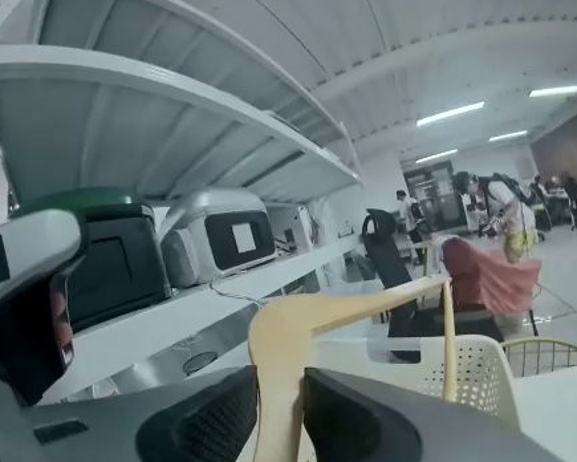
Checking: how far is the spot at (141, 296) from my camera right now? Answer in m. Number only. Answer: 0.28
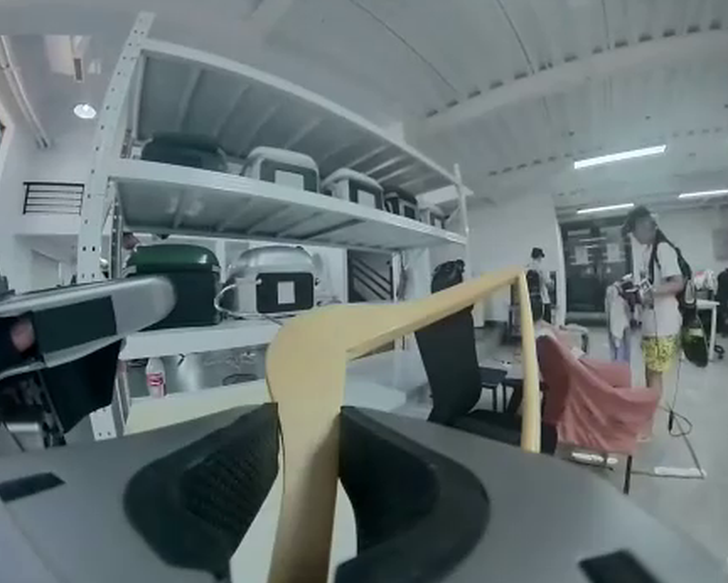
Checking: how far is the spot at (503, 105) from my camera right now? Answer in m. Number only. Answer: 1.87
